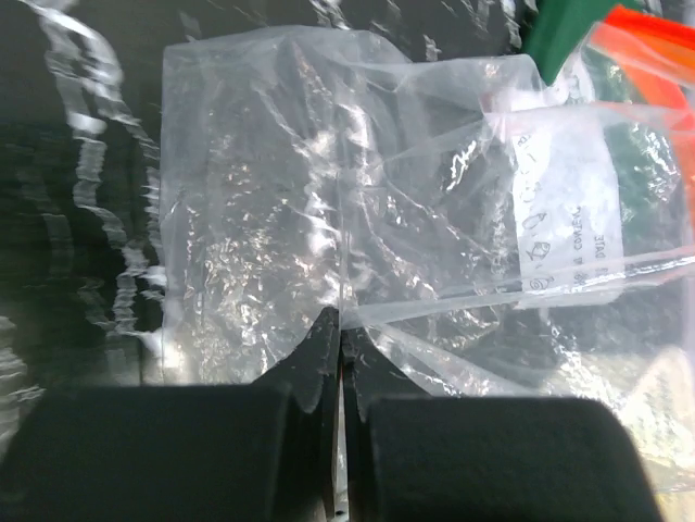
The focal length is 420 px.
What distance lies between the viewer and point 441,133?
0.285 m

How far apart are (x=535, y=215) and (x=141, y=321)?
11.10 inches

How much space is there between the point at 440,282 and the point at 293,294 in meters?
0.106

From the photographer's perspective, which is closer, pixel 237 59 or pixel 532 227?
pixel 237 59

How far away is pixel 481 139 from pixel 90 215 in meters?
0.246

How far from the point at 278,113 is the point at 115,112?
0.266 ft

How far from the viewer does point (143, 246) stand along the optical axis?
0.609 ft

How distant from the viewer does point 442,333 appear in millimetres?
292

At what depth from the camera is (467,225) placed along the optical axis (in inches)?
11.59

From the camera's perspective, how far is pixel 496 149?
30.5 centimetres

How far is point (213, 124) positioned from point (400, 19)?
142 mm

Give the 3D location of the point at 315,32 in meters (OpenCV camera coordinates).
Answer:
(-0.018, -0.127, 0.229)

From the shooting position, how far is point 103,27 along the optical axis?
17.1cm

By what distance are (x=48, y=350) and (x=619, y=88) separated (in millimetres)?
438

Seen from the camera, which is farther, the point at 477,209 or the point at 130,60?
the point at 477,209

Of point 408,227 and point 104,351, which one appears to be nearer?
point 104,351

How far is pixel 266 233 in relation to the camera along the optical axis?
22.7 centimetres

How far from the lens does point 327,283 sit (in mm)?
243

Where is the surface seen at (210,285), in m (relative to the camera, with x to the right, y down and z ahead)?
(-0.070, 0.010, 0.212)

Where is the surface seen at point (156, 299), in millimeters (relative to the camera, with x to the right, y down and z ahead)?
(-87, 16, 191)

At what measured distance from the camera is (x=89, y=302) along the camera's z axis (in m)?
0.175

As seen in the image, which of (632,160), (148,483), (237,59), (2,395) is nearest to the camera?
(148,483)

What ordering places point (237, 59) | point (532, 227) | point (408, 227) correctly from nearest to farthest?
point (237, 59)
point (408, 227)
point (532, 227)
